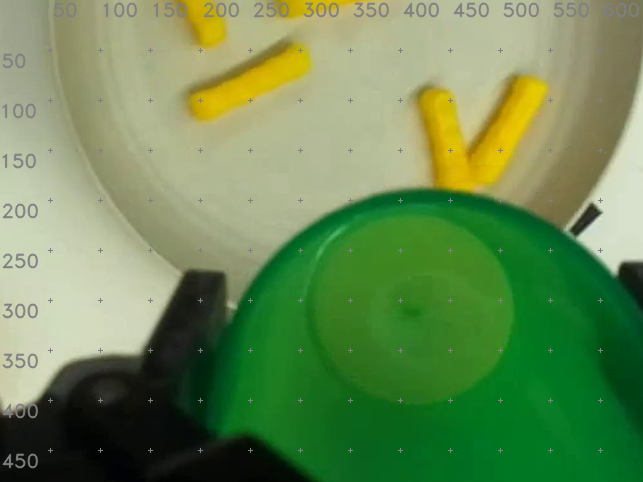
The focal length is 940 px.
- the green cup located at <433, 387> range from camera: 6in
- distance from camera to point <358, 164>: 16in
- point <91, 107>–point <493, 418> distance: 10in
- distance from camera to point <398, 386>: 6in
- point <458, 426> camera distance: 6in
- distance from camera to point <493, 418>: 6in
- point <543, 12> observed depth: 17in
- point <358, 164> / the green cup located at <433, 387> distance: 11in
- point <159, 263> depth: 16in
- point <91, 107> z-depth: 14in
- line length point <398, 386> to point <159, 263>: 11in
